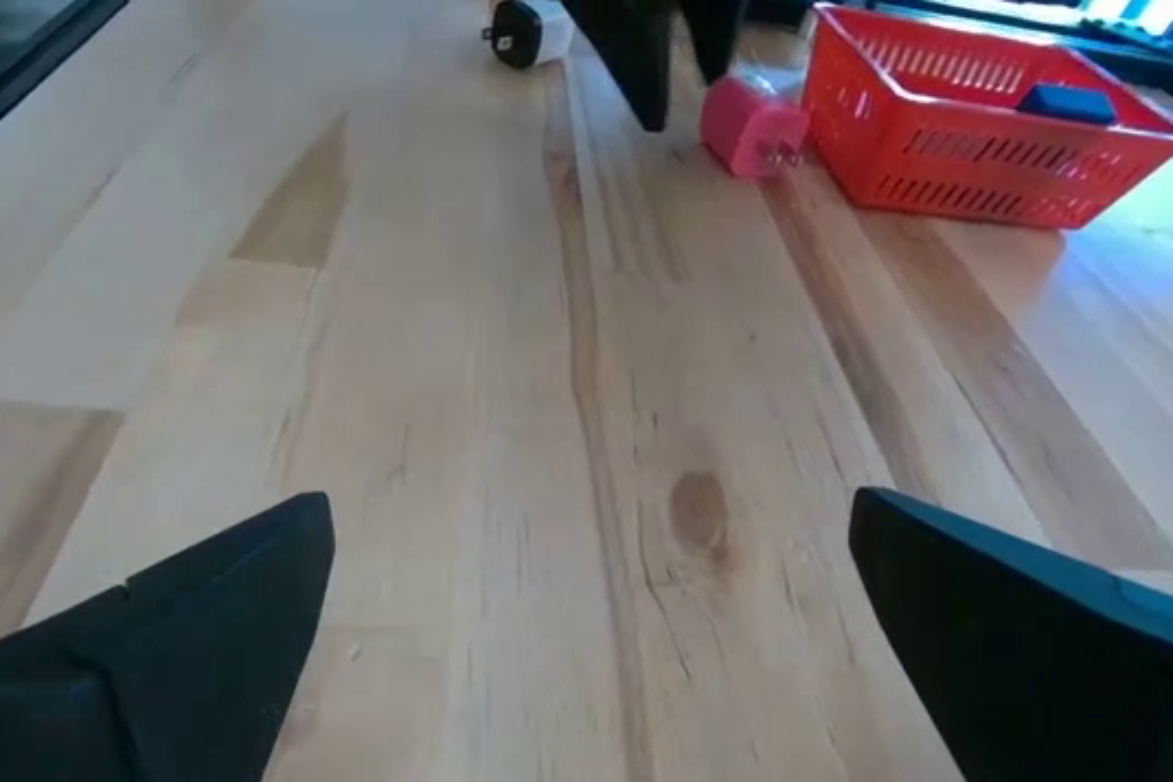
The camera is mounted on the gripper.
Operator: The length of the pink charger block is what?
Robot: ~57 mm
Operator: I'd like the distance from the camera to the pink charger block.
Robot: ~324 mm
